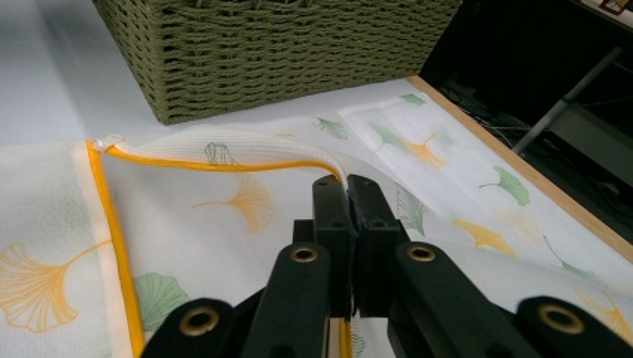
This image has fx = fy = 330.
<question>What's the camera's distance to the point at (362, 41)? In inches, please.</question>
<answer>about 14 inches</answer>
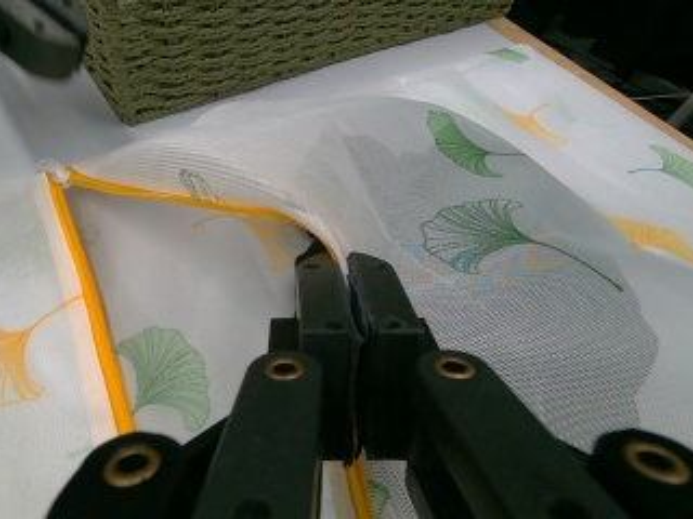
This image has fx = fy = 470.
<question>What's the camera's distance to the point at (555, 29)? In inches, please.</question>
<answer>about 75 inches</answer>
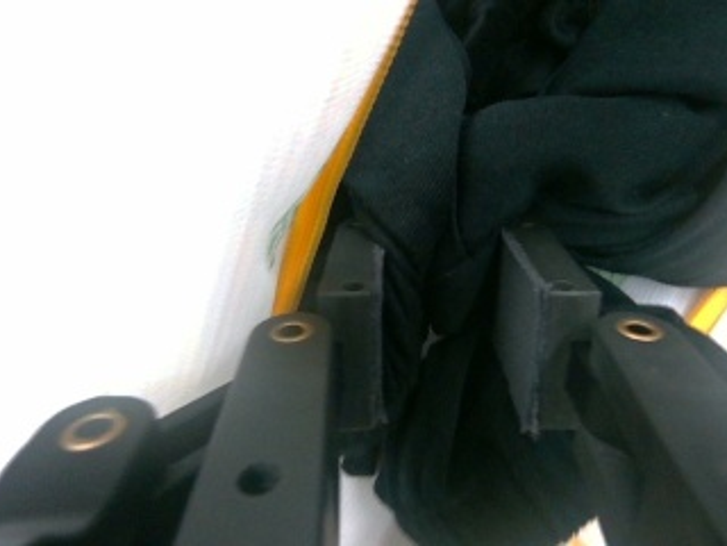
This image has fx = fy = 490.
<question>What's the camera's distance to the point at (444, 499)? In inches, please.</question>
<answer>about 4 inches</answer>
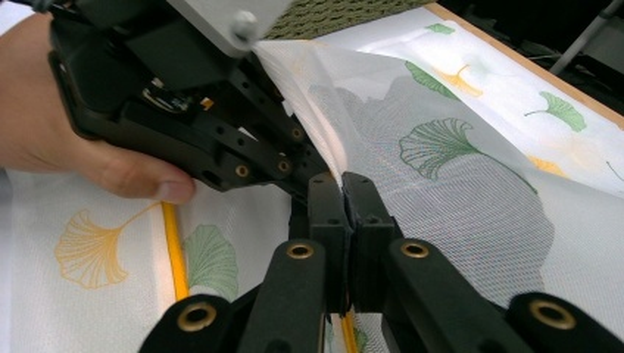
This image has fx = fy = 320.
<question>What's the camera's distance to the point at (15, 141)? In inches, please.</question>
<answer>about 5 inches</answer>
